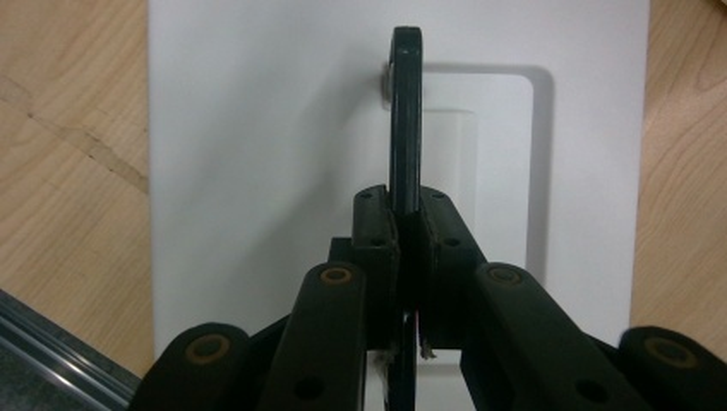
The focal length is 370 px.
Which is the more faraway one, the black handle at pixel column 407, row 110 or the point at column 612, row 101?
Answer:
That would be the point at column 612, row 101.
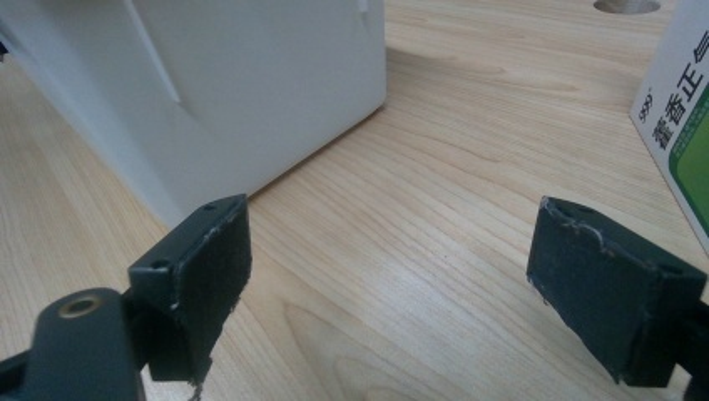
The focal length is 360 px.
Which is the more faraway one, the point at column 57, row 231 or the box wall at pixel column 209, row 84?
Answer:
That would be the point at column 57, row 231.
